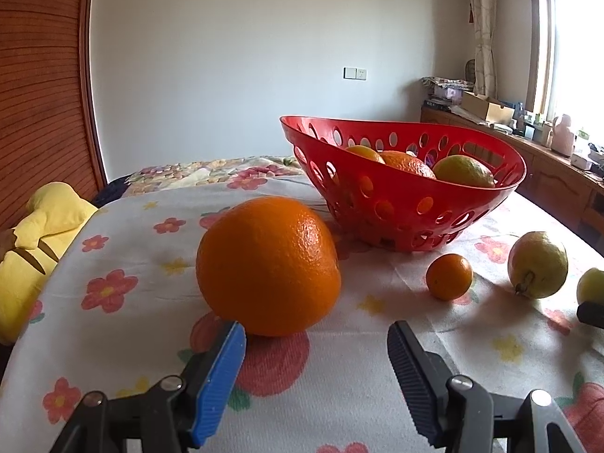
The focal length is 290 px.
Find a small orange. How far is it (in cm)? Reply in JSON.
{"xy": [448, 274], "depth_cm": 19.0}
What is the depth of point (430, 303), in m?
0.202
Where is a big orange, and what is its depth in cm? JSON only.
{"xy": [266, 263], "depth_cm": 13.4}
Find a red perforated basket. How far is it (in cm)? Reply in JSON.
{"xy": [394, 209], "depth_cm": 19.5}
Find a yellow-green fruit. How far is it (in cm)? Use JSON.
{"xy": [536, 261], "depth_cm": 17.7}
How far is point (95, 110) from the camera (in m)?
1.433
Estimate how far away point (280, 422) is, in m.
0.127
